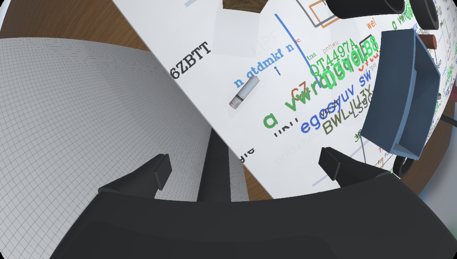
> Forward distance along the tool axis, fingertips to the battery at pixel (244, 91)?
About 97 millimeters
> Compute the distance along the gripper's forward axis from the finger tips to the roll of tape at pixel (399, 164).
About 97 millimeters
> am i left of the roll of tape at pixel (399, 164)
Yes
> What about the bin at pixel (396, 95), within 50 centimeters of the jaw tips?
Yes
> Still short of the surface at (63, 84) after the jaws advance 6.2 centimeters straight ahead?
Yes
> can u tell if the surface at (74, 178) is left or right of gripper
Left
